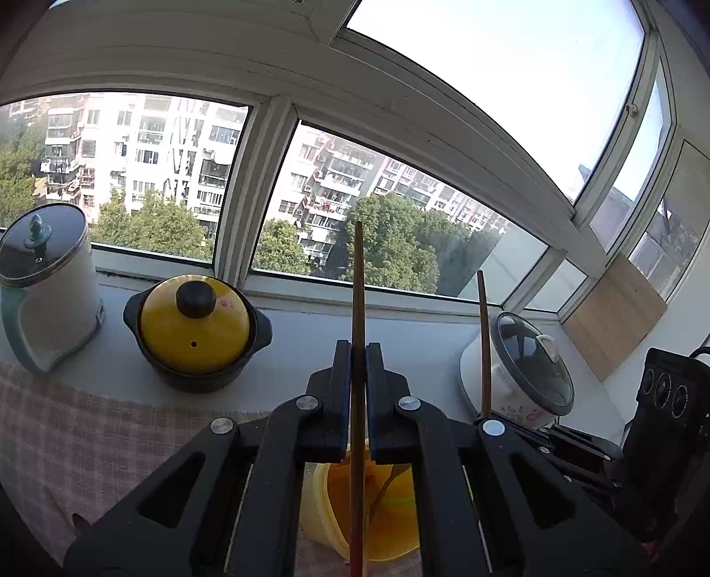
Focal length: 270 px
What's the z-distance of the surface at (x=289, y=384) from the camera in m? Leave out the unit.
0.378

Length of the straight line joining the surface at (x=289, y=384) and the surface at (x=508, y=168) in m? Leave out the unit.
0.516

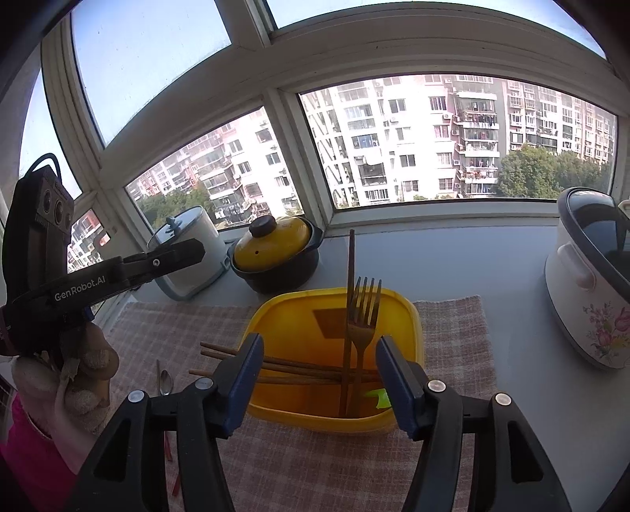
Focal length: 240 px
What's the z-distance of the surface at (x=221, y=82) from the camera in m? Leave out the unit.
0.321

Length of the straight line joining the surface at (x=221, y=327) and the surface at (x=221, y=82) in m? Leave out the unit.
0.470

